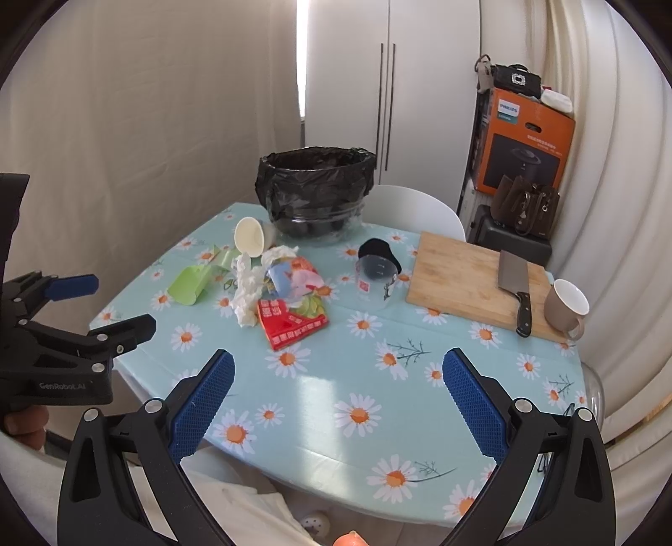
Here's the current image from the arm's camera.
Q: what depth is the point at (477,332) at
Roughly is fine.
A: 16 inches
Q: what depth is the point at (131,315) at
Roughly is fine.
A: 16 inches
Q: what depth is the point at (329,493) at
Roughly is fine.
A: 9 inches
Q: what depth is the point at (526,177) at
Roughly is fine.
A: 35 inches
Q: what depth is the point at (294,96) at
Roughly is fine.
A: 47 inches
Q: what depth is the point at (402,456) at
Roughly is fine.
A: 10 inches
